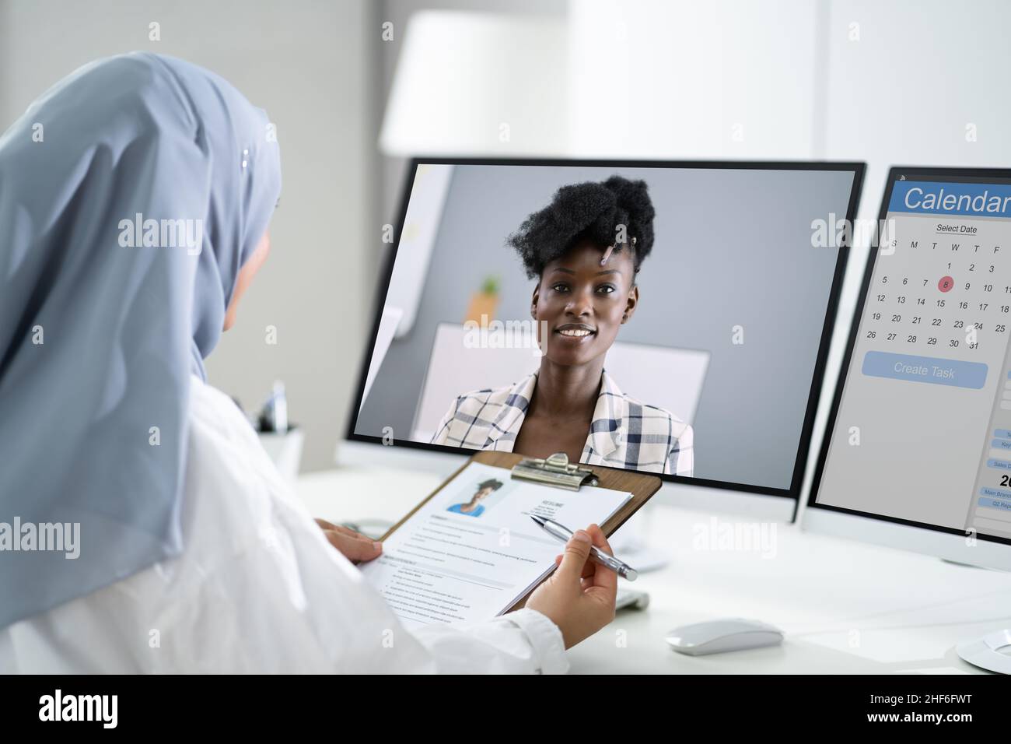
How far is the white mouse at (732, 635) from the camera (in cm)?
102.6
